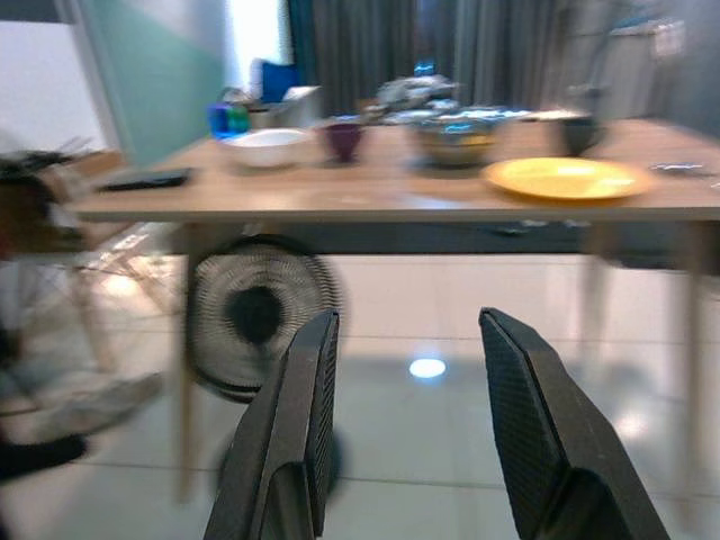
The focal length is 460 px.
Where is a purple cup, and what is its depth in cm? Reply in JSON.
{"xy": [343, 135], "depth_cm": 87.6}
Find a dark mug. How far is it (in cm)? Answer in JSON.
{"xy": [583, 132], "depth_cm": 82.5}
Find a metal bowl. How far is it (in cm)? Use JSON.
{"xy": [453, 140], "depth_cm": 80.9}
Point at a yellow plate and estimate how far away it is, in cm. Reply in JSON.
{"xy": [558, 171], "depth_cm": 71.6}
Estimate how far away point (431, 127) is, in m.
0.83
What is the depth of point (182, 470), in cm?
99.2
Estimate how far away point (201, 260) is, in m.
0.80
